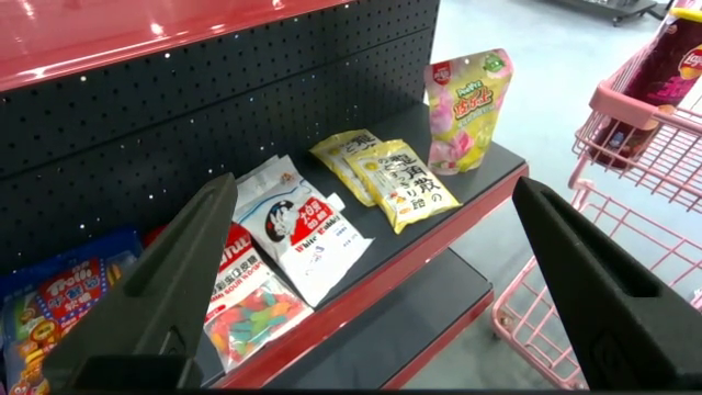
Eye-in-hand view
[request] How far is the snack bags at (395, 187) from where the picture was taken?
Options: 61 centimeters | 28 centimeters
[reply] 61 centimeters
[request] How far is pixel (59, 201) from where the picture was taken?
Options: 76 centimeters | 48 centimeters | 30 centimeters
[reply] 48 centimeters
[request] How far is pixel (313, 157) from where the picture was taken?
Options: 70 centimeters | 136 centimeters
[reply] 70 centimeters
